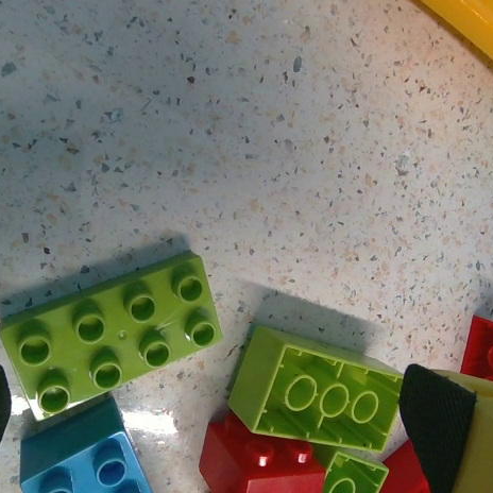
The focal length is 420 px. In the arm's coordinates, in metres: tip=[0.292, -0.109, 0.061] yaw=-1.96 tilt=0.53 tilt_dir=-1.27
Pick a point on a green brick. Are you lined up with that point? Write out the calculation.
Green brick: pixel (75, 346)
Going straight down, the gripper lands at: (154, 331)
Gap right in the picture ≈ -0.023 m
Gap up in the picture ≈ -0.002 m
Picture right, in the arm's axes = (cos(yaw), sin(yaw)) = (cos(-1.96), sin(-1.96)) = (-0.379, -0.925)
Picture up, in the arm's axes = (-sin(yaw), cos(yaw)) = (0.925, -0.379)
Move = gap right × picture right + gap up × picture up = -0.023 × (-0.379, -0.925) + (-0.002) × (0.925, -0.379) = (0.007, 0.022) m
New position = tip + move = (0.292, -0.109) + (0.007, 0.022) = (0.299, -0.087) m
Distance to move = √(0.007² + 0.022²) = 0.023 m
Lined up (within 0.02 m)? 0.023 ≥ 0.02, so no
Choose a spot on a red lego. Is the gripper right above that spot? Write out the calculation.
Red lego: pixel (240, 461)
Going straight down, the gripper lands at: (154, 331)
Gap right in the picture ≈ 0.025 m
Gap up in the picture ≈ -0.044 m
Picture right, in the arm's axes = (cos(yaw), sin(yaw)) = (cos(-1.96), sin(-1.96)) = (-0.379, -0.925)
Picture up, in the arm's axes = (-sin(yaw), cos(yaw)) = (0.925, -0.379)
Move = gap right × picture right + gap up × picture up = 0.025 × (-0.379, -0.925) + (-0.044) × (0.925, -0.379) = (-0.050, -0.006) m
New position = tip + move = (0.292, -0.109) + (-0.050, -0.006) = (0.242, -0.115) m
Distance to move = √((-0.050)² + (-0.006)²) = 0.050 m
Lined up (within 0.02 m)? 0.050 ≥ 0.02, so no
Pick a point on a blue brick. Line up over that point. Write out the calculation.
Blue brick: pixel (83, 455)
Going straight down, the gripper lands at: (154, 331)
Gap right in the picture ≈ -0.023 m
Gap up in the picture ≈ -0.032 m
Picture right, in the arm's axes = (cos(yaw), sin(yaw)) = (cos(-1.96), sin(-1.96)) = (-0.379, -0.925)
Picture up, in the arm's axes = (-sin(yaw), cos(yaw)) = (0.925, -0.379)
Move = gap right × picture right + gap up × picture up = -0.023 × (-0.379, -0.925) + (-0.032) × (0.925, -0.379) = (-0.021, 0.033) m
New position = tip + move = (0.292, -0.109) + (-0.021, 0.033) = (0.271, -0.076) m
Distance to move = √((-0.021)² + 0.033²) = 0.039 m
Lined up already (within 0.02 m)? 0.039 ≥ 0.02, so no
